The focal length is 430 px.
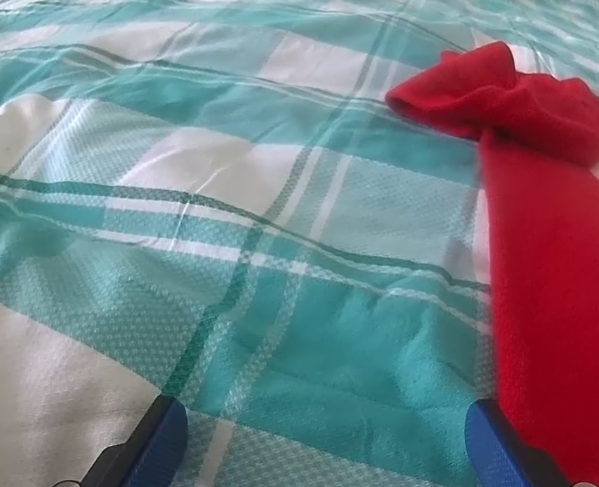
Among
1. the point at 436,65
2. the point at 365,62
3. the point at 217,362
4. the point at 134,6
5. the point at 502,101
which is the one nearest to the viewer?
the point at 217,362

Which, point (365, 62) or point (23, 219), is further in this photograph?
point (365, 62)

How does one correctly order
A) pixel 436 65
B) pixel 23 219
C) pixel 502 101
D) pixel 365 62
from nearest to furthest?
pixel 23 219 → pixel 502 101 → pixel 436 65 → pixel 365 62

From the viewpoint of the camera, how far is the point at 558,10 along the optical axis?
0.934 metres

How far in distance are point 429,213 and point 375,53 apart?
21.7cm

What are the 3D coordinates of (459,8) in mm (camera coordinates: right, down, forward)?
(257, -399, 613)

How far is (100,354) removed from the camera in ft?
0.386

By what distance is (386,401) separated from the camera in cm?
12.5

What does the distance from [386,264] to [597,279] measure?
0.352 ft

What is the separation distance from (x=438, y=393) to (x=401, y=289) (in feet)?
0.156

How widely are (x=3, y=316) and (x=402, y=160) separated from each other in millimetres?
216

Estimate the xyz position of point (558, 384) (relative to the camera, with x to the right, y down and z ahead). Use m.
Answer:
(0.094, 0.049, 0.131)

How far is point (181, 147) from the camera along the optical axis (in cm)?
23.3

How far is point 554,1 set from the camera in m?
1.000

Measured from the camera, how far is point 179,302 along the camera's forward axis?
0.142 meters

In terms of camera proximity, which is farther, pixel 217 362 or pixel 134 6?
pixel 134 6

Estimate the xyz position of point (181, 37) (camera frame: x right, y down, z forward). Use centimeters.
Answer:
(-10.9, -19.0, 35.7)

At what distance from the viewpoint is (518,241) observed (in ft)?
0.623

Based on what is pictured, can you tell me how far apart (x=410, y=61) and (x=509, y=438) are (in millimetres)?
349

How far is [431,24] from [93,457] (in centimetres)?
50.0

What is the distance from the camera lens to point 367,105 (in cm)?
30.5

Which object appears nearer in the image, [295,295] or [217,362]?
[217,362]

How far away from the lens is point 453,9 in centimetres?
58.2
